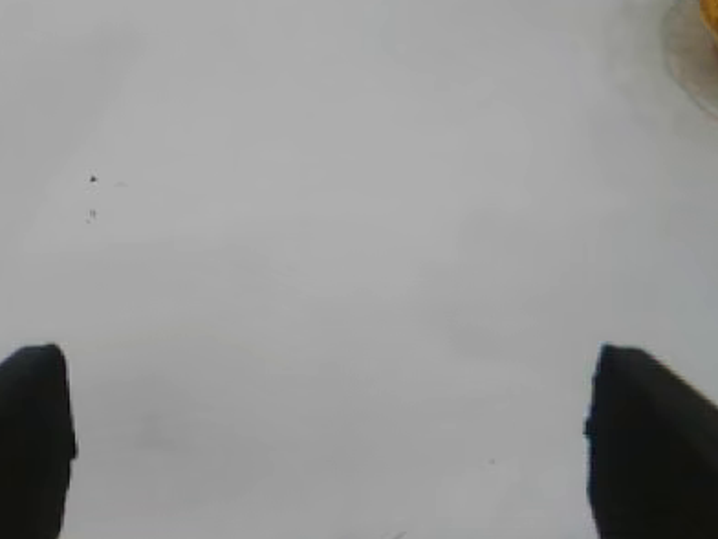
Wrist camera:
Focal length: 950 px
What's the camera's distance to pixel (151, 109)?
Its depth is about 45.0 centimetres.
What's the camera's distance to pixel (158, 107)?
Its depth is about 45.1 centimetres.
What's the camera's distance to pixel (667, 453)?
Its depth is about 10.2 centimetres.
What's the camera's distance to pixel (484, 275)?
Its depth is about 40.1 centimetres.
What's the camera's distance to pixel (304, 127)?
Its depth is about 44.4 centimetres.
